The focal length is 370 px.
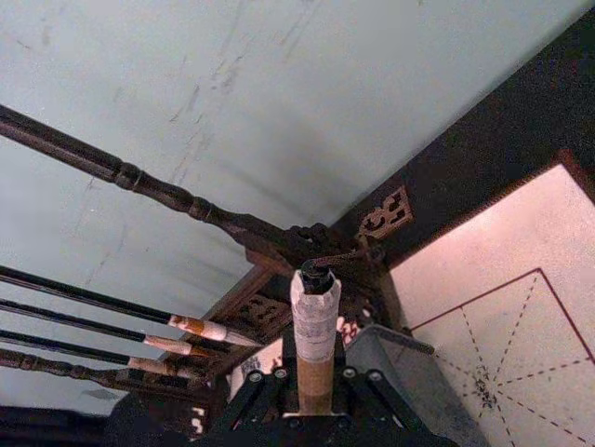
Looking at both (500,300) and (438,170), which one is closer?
(500,300)

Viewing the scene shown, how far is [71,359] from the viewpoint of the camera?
636 millimetres

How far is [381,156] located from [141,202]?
23.4 cm

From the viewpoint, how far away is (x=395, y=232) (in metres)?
0.307

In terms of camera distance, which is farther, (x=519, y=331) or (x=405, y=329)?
(x=405, y=329)

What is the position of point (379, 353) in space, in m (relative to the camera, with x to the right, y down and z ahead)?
(0.045, 0.069, 0.194)

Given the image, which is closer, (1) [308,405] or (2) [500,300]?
(1) [308,405]

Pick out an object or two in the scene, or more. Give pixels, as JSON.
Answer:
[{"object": "handle", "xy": [313, 316]}]

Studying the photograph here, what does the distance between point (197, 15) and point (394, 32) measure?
13.2cm

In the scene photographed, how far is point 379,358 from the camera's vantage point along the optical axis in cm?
19.3

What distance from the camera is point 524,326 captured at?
0.648 feet

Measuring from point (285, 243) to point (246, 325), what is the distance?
0.345ft

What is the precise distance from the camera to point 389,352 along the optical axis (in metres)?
0.196

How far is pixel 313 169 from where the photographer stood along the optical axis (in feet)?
1.113

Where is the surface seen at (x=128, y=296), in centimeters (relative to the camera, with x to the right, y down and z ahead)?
(-22.4, 9.8, 49.0)

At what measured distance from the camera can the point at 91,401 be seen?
812 mm

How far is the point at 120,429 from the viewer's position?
731 mm

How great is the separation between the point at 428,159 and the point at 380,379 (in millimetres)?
217
